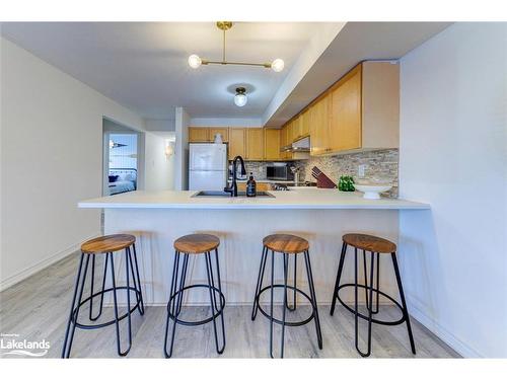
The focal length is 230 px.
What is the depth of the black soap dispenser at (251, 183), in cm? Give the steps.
Edge pixels: (251, 172), (251, 196)
Actual size ≈ 21.8 cm
Size in the image = 196 − 172 = 24 px
Depth = focal length × actual size ÷ size in the image = 230 × 21.8 ÷ 24 = 208.9 cm
